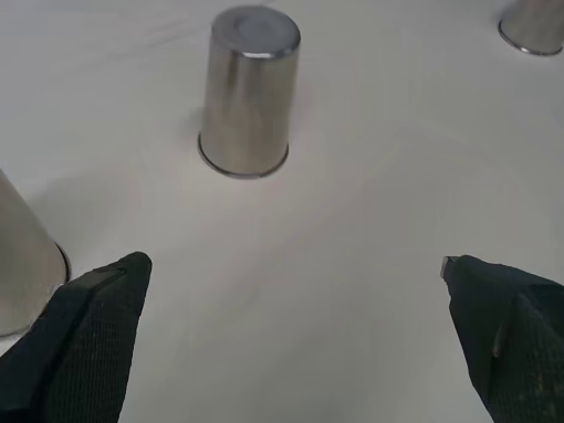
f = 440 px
Question: Along the viewing direction, how far away is the spot at pixel (x=72, y=365)?
Answer: 2.4 inches

Question: Tell me by how much the spot at pixel (x=259, y=181) is farther from the camera than the spot at pixel (x=114, y=395).
Answer: 7.1 inches

Question: From where this photo was taken, how far away is the spot at pixel (x=80, y=318)?
Answer: 2.6 inches

